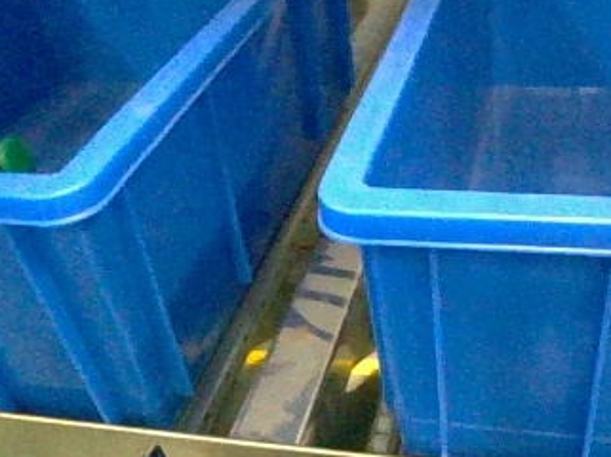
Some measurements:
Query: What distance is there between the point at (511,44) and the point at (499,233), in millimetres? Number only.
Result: 543
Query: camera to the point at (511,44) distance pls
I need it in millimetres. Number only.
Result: 754
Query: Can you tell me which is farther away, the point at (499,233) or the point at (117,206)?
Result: point at (117,206)
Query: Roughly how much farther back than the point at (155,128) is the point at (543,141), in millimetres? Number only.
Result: 304
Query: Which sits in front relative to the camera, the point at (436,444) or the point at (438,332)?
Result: point at (438,332)
